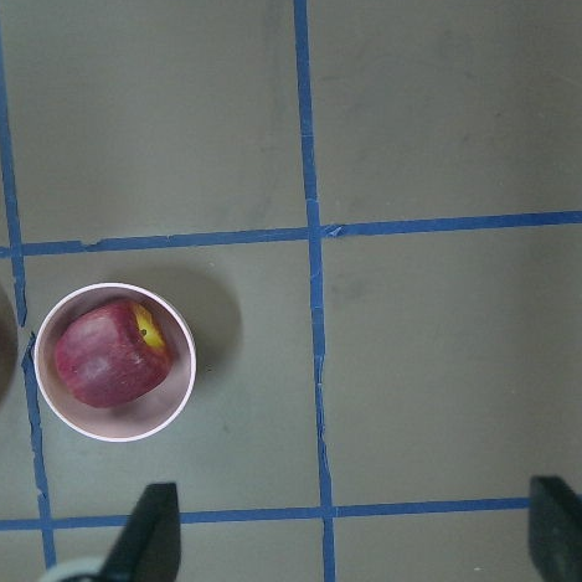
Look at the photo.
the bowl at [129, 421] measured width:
4.6 inches.
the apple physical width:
3.0 inches.
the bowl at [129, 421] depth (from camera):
17.3 inches.
